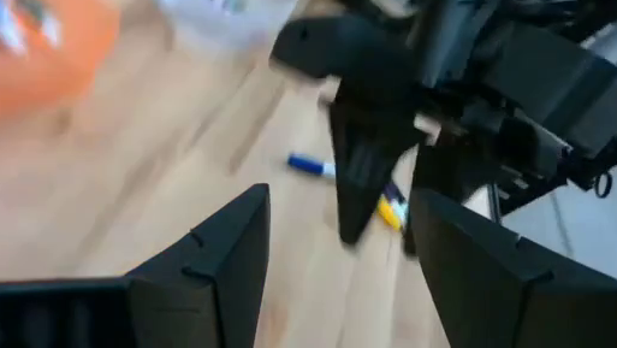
Compute the distance from the fingertips to the orange bin at (5, 35).
Answer:
12.0 in
